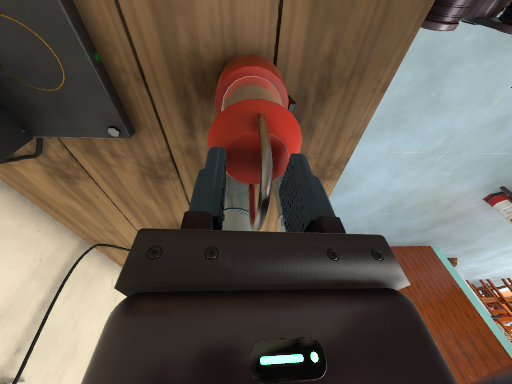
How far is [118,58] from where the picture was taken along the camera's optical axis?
197 millimetres

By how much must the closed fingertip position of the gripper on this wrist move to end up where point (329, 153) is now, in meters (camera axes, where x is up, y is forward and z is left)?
(0.050, 0.175, -0.123)

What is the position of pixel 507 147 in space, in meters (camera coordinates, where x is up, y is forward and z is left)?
(0.338, 1.394, -1.911)

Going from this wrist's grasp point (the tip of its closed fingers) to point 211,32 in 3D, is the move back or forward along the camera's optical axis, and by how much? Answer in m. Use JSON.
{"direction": "forward", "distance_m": 0.054}

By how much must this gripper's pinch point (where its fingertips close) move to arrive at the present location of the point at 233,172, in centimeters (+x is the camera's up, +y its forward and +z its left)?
(0.1, 1.6, 1.8)

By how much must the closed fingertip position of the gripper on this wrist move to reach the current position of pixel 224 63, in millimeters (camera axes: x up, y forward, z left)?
(129, 74, 35)

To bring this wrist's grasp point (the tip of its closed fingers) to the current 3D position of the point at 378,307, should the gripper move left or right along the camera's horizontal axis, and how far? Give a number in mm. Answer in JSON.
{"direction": "right", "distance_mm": 38}

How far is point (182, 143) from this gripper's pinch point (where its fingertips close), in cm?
19.3

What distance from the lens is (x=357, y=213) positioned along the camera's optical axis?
1.973 meters

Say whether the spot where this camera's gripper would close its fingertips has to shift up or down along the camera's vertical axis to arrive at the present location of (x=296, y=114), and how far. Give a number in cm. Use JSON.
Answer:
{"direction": "up", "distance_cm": 9.2}

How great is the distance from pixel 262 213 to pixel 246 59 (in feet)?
0.552

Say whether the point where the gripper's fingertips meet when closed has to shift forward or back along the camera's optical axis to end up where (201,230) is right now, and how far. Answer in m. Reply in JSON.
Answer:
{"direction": "back", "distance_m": 0.064}

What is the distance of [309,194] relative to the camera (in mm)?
96

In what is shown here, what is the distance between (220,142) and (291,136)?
0.051 meters

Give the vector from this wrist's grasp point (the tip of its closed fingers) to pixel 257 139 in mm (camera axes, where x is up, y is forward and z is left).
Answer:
(21, -6, -1)

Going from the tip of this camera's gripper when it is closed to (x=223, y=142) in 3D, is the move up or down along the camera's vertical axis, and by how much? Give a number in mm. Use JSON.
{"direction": "up", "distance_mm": 21}

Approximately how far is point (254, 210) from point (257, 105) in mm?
75

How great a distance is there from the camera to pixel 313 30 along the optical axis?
187 mm

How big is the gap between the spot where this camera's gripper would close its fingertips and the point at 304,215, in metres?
0.052

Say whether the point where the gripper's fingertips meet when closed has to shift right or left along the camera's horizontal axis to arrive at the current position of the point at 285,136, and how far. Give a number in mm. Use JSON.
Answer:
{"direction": "right", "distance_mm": 21}
